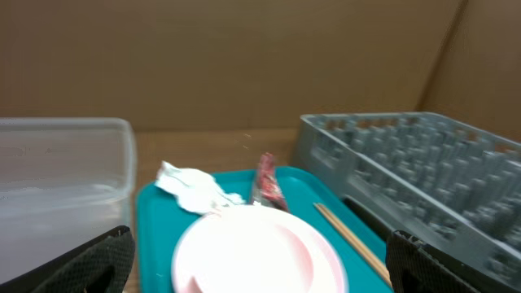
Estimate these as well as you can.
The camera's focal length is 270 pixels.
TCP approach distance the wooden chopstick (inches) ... 7
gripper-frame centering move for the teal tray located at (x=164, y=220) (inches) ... 5 to the left, 7 down
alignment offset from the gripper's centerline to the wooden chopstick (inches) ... 6 to the right, 8 down
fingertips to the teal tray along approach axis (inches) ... 8
